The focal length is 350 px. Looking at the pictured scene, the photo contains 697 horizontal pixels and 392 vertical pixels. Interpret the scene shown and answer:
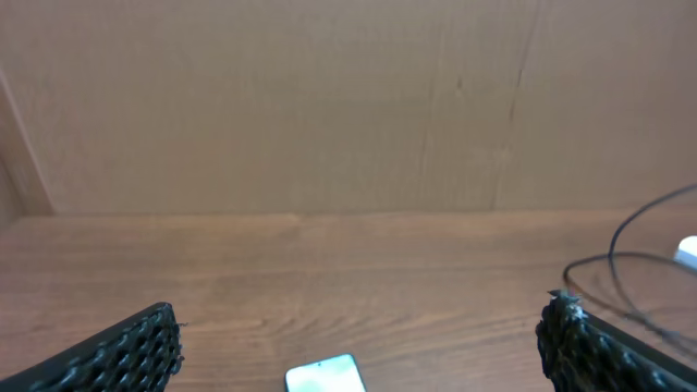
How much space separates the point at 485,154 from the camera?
63.1cm

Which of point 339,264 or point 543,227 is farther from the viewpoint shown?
point 543,227

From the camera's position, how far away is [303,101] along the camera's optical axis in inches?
22.56

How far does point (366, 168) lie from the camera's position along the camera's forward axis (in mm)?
631

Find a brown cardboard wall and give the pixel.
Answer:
(326, 98)

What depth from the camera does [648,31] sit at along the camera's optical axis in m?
0.550

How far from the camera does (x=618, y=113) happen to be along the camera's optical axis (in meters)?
0.609

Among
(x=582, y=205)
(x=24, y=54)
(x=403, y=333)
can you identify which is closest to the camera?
(x=403, y=333)

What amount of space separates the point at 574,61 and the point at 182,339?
2.280ft

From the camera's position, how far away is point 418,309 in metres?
0.454

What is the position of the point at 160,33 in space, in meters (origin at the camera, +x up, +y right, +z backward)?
(0.241, -0.279, -0.518)

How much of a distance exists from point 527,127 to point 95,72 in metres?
0.707

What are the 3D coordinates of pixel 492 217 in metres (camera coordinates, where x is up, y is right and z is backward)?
(-0.038, 0.265, -0.655)

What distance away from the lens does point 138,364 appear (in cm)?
7.3

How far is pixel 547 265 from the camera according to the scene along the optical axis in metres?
0.535

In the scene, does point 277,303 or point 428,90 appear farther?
point 428,90

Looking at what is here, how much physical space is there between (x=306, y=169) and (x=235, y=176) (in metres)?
0.126

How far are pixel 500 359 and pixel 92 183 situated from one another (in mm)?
692
